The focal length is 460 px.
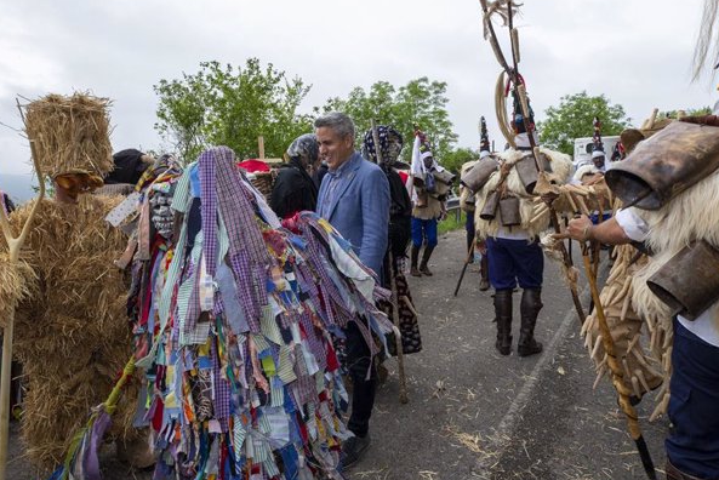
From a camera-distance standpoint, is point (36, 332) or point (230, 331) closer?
point (230, 331)

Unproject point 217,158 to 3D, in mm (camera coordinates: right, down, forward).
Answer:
(-587, -341, 1895)

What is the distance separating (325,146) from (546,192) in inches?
52.2

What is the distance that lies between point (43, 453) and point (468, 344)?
3.52 m

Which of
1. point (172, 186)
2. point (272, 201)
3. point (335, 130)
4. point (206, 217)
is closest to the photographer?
point (206, 217)

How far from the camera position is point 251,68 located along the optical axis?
14683 mm

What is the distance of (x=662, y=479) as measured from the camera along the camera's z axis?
2505 mm

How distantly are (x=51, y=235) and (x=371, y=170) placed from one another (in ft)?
5.79

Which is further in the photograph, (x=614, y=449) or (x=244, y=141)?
(x=244, y=141)

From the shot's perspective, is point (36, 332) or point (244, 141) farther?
point (244, 141)

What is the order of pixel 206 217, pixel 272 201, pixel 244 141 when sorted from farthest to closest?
pixel 244 141 > pixel 272 201 > pixel 206 217

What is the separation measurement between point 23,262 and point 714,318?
292cm

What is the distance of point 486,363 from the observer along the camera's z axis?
13.7 ft

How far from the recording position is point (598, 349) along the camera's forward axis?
2.85 m

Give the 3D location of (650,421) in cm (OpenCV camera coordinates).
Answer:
(194, 120, 303)

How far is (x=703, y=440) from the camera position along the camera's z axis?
1.73m

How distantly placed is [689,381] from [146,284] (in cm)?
240

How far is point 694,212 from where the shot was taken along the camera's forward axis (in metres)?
1.58

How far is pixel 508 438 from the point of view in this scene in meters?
2.96

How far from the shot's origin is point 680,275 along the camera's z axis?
1.54 m

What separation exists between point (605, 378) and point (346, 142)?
2878 millimetres

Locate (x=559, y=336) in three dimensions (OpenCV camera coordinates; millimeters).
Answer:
(2102, 1007, 4765)

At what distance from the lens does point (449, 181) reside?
24.3 feet
